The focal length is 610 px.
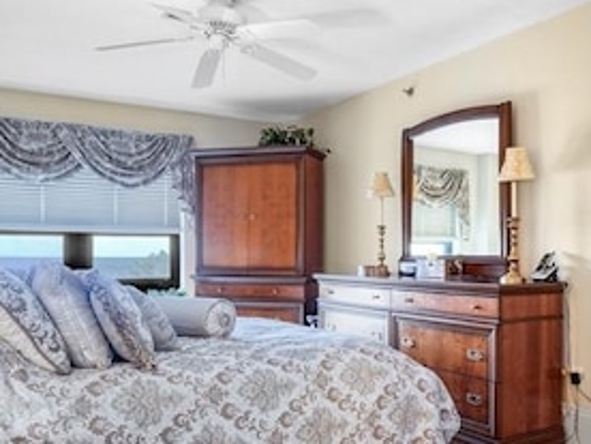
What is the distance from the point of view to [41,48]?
13.5ft

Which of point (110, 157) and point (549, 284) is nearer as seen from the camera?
point (549, 284)

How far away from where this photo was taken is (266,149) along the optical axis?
523 centimetres

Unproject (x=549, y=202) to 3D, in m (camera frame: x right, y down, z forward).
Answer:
(1.50, -0.11, 3.55)

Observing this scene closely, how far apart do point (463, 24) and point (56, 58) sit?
2709mm

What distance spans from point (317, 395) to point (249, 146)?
3610 millimetres

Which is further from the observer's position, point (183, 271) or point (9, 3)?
point (183, 271)

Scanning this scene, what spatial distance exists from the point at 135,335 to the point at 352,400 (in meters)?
0.89

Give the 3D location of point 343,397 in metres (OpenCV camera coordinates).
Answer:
(0.20, 0.71, 2.41)

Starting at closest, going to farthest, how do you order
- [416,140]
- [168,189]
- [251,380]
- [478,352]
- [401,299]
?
[251,380] < [478,352] < [401,299] < [416,140] < [168,189]

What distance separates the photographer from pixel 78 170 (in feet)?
17.1

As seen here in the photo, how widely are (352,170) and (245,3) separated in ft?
7.12

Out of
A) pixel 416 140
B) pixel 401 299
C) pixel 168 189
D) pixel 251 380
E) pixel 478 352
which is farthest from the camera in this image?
pixel 168 189

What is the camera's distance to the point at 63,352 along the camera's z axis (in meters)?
2.04

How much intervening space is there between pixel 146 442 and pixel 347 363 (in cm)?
87

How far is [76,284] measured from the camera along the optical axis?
89.5 inches

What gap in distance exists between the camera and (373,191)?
4.61 meters

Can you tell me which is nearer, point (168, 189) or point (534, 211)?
point (534, 211)

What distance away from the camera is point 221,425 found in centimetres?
212

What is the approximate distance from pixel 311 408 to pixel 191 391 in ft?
1.63

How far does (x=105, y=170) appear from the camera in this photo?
5280 mm

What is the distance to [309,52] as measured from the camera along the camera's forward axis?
13.8 feet

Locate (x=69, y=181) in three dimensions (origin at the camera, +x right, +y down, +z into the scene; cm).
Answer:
(-188, -32, 526)
